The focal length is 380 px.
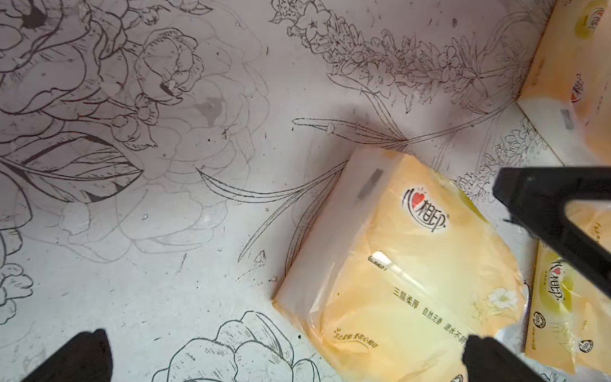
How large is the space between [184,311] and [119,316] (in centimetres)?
2.8

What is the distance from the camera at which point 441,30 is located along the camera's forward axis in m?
0.240

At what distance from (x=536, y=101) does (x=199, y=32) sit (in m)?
0.242

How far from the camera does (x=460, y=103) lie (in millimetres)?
258

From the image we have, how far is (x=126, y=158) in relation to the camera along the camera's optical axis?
0.158m

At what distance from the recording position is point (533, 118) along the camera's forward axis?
0.956 ft

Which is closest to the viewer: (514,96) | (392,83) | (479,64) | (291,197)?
(291,197)

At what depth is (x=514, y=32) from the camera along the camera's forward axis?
279mm

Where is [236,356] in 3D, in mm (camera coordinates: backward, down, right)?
(-198, 76, -35)

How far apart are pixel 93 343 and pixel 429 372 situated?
15.9 centimetres

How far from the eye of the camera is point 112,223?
0.160 meters

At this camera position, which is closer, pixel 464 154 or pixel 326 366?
pixel 326 366

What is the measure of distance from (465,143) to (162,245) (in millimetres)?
205

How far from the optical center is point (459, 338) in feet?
0.658

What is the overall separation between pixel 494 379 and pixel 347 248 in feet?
0.289

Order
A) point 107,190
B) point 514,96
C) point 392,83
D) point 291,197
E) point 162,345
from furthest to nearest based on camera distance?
1. point 514,96
2. point 392,83
3. point 291,197
4. point 162,345
5. point 107,190

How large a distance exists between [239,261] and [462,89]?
0.598ft

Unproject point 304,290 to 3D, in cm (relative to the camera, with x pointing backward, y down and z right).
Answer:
(-18.4, 4.2, -0.1)

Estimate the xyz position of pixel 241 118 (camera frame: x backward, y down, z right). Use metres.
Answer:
(-0.181, -0.034, -0.032)

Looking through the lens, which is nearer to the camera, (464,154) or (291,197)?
(291,197)

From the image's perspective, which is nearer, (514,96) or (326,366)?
(326,366)

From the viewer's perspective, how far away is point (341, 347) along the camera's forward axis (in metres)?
0.177

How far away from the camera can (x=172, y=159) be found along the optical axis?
16.7 centimetres
